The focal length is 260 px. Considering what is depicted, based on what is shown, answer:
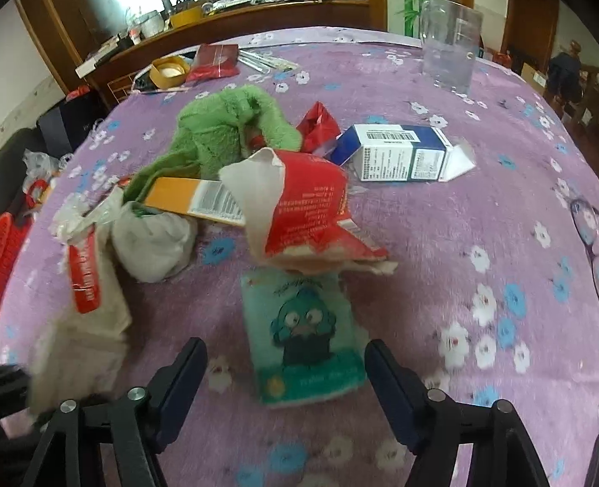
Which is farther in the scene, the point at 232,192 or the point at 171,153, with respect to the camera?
the point at 171,153

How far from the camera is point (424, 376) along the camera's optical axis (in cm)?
12.0

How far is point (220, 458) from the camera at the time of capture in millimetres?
105

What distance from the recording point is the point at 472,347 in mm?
124

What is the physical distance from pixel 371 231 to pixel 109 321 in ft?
0.627

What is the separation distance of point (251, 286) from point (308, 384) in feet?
0.198

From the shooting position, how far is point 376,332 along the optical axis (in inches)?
5.43

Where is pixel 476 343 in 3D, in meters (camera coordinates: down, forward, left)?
(0.058, 0.125, -0.112)

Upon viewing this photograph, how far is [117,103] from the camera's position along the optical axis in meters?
0.881

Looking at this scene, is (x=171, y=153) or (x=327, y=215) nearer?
(x=327, y=215)

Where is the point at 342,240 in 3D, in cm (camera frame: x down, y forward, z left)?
(-0.2, 14.2, -2.4)

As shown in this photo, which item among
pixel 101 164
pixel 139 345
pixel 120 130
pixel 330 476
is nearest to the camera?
pixel 330 476

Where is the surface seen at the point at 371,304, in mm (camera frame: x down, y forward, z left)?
(35, 147, -43)

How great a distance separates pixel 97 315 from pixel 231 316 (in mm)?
99

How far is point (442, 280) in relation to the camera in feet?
0.490

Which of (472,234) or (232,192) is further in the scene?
(472,234)

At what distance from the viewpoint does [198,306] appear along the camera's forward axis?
0.156 meters

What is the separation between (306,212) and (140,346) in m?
0.142

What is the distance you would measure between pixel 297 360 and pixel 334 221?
0.276 ft

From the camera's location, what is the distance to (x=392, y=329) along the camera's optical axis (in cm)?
13.8

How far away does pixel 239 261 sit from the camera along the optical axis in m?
0.171

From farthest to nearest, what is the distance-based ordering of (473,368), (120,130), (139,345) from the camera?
(120,130), (139,345), (473,368)
